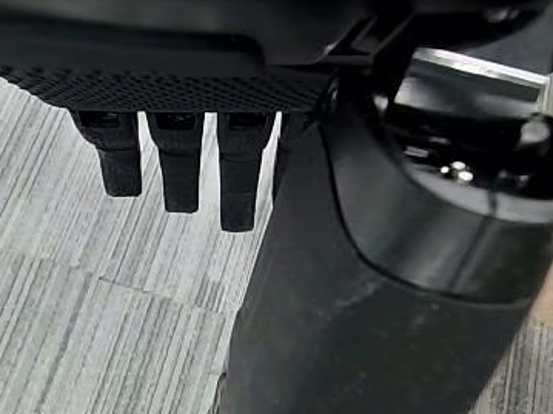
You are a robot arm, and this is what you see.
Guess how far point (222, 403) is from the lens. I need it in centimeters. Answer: 9.8 cm
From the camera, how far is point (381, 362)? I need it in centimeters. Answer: 6.8 cm
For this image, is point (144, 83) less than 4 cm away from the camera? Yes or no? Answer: no
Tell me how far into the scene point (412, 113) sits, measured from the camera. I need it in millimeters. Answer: 64 mm
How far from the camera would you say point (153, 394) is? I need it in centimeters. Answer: 55.0 cm
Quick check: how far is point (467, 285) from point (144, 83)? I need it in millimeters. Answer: 56 mm
